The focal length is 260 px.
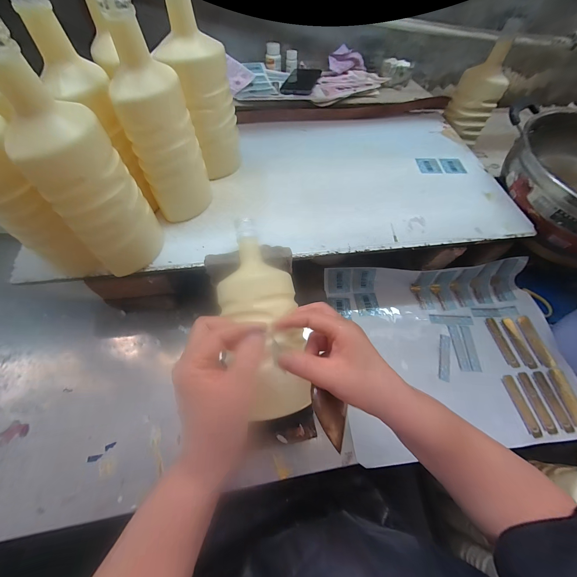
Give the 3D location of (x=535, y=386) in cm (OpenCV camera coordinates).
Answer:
(41.8, 16.5, 43.2)

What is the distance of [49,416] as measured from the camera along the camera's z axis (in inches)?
14.96

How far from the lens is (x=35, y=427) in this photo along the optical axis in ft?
1.22

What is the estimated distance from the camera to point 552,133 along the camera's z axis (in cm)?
50.1

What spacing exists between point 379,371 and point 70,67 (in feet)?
1.48

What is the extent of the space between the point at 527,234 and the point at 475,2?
0.66 metres

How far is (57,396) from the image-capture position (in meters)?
0.39

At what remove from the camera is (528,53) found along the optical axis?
74.7 centimetres

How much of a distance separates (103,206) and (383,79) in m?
0.72

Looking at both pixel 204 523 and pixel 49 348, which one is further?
pixel 49 348

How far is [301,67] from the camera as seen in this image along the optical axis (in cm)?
69.8

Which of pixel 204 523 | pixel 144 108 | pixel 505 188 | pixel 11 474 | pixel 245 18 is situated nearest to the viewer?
pixel 204 523

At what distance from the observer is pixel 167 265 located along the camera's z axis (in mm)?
373

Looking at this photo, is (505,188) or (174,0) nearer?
(174,0)

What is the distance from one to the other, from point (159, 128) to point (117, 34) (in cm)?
8.2

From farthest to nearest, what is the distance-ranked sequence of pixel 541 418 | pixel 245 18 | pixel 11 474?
1. pixel 245 18
2. pixel 541 418
3. pixel 11 474

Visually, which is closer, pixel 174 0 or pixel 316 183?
pixel 174 0

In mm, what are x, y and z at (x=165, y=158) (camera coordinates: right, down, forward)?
(-160, -170, 334)

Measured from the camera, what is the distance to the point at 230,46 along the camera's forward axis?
0.64 m

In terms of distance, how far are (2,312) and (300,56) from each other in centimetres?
88.1

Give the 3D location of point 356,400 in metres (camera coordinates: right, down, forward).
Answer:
(0.060, 0.099, 0.226)

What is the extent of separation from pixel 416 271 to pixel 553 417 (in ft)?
1.02

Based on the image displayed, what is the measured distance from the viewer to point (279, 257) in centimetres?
35.1
